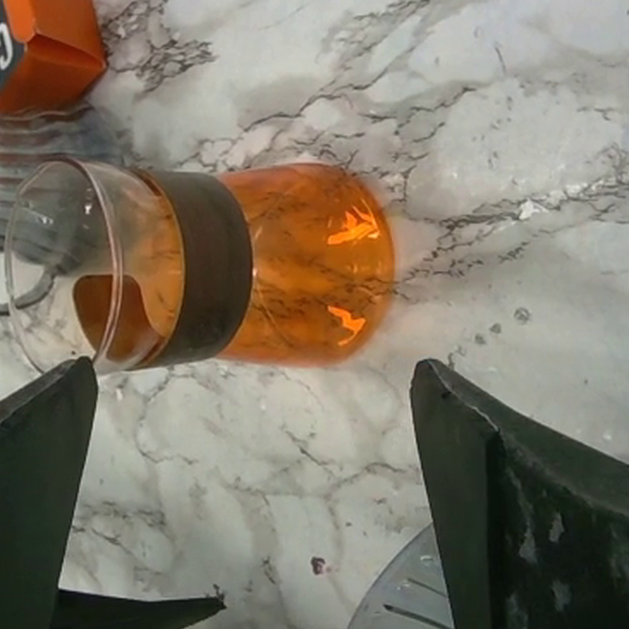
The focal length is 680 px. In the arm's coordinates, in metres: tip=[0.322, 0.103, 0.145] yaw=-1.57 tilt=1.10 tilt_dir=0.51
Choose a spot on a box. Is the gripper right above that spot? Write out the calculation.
Box: at (6, 2)
Where the gripper would land: (515, 343)
Error right in the picture ≈ -0.274 m
Error up in the picture ≈ 0.195 m
Picture right, in the arm's axes = (cos(yaw), sin(yaw)) = (cos(-1.57), sin(-1.57)) = (0.001, -1.000)
Picture up, in the arm's axes = (-sin(yaw), cos(yaw)) = (1.000, 0.001)
Move = error right × picture right + error up × picture up = -0.274 × (0.001, -1.000) + 0.195 × (1.000, 0.001) = (0.195, 0.274) m
New position = tip + move = (0.322, 0.103) + (0.195, 0.274) = (0.517, 0.377) m
Distance to move = √(0.195² + 0.274²) = 0.336 m
Lined up (within 0.02 m)? 0.336 ≥ 0.02, so no
